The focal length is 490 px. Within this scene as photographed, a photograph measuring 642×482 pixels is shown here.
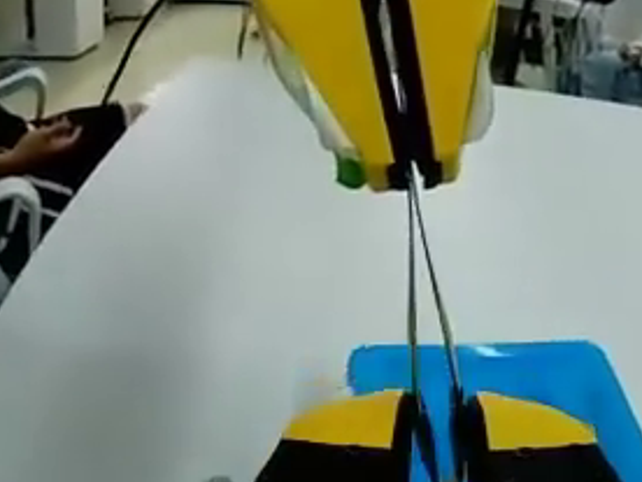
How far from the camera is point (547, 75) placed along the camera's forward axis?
201.3cm

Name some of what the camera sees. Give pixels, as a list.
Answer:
- tweezers [419, 306]

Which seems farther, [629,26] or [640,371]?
[629,26]

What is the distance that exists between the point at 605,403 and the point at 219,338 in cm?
20.6

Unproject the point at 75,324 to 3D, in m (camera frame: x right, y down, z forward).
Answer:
(-0.154, 0.055, 0.276)

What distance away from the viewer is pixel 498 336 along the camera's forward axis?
28.5cm

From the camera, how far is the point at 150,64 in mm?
2784

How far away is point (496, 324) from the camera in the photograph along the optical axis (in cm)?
29.3

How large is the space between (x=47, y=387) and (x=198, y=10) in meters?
4.440

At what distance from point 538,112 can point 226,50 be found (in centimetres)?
282.5

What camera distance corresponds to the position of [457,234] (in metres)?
0.370

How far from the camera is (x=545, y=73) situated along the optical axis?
2.020m

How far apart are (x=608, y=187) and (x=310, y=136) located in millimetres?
313

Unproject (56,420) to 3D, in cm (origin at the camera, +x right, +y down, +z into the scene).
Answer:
(-14.4, 9.6, 22.2)

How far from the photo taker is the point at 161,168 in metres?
0.424

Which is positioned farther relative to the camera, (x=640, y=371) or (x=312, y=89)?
(x=640, y=371)

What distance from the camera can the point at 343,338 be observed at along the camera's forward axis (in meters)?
0.283
